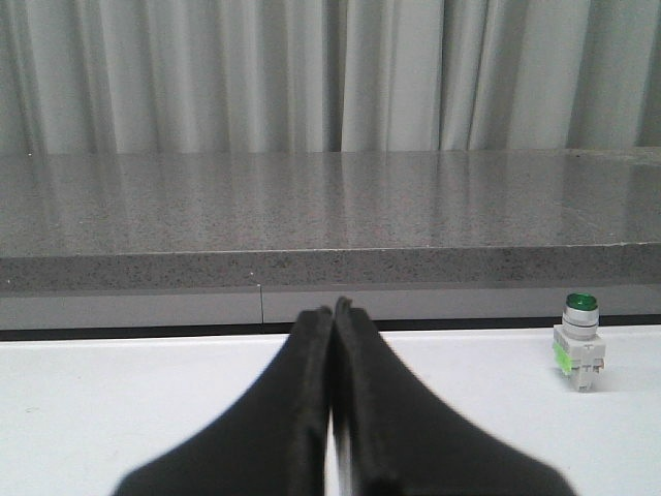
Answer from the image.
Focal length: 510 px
The surface at (426,27) and the surface at (97,353) are 0.842 metres apart.
The range from the camera to the surface at (97,353) is 0.505 metres.
Of the two, the surface at (387,332) and the surface at (461,116), the one nearest the camera is the surface at (387,332).
From the look of it, the surface at (426,27) is 1.018 metres from the camera.
The surface at (568,48) lies at roughly 1.029 metres from the camera.
